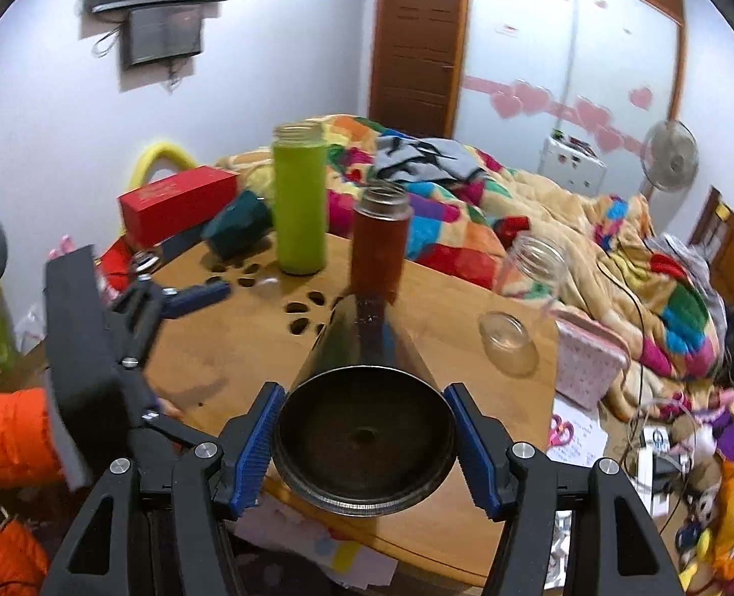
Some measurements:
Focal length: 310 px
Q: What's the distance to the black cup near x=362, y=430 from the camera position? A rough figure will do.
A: Around 108 millimetres.
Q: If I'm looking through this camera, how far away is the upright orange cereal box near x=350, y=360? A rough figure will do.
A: I don't see an upright orange cereal box.
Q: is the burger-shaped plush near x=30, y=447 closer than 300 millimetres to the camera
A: I can't tell, because I don't see any burger-shaped plush.
